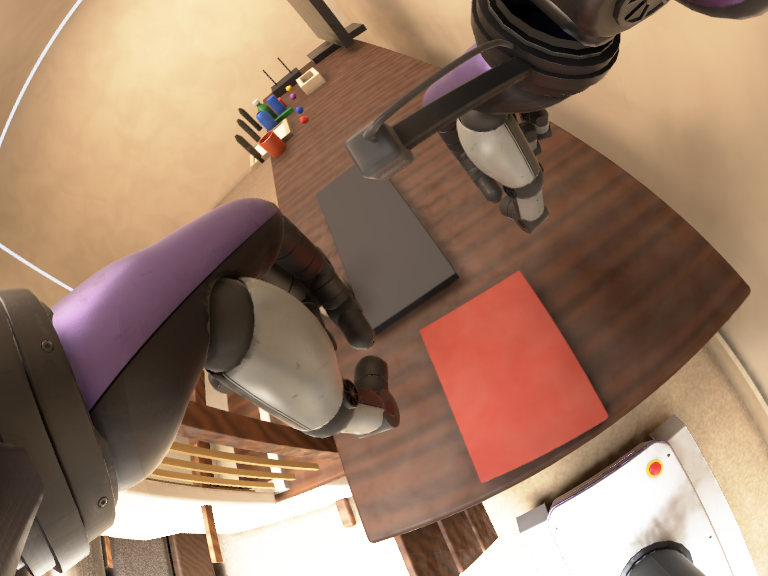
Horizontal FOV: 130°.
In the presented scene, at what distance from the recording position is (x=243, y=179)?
334.6 cm

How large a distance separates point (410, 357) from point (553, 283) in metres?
0.23

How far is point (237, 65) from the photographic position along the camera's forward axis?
2491 millimetres

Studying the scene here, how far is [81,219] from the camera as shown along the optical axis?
2.78 meters

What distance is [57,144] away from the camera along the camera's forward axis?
6.887 ft

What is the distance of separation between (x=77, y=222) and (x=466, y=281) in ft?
14.56

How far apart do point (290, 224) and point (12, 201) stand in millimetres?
4784

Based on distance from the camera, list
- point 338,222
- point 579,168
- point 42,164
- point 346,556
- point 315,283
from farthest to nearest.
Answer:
point 42,164 → point 346,556 → point 338,222 → point 579,168 → point 315,283

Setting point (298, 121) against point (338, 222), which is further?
point (298, 121)

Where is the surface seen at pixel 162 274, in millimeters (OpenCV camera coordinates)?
(-73, -4, 95)

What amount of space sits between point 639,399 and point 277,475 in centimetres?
72.2

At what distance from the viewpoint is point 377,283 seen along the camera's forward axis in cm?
54.9

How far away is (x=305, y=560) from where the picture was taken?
1.14 meters

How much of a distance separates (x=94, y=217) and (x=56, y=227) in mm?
612

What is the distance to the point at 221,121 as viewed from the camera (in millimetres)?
2829

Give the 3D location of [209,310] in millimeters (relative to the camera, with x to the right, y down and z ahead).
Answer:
(-64, 8, 112)

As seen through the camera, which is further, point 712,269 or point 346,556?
point 346,556

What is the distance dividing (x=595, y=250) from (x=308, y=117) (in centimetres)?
108.7

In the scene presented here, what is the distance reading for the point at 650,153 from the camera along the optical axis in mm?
664

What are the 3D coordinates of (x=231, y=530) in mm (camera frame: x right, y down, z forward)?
(-760, 1209, 1262)

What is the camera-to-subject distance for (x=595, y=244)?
0.40 m

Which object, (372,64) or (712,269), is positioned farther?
(372,64)

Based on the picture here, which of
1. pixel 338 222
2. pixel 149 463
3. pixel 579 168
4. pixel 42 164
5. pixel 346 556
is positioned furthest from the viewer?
pixel 42 164
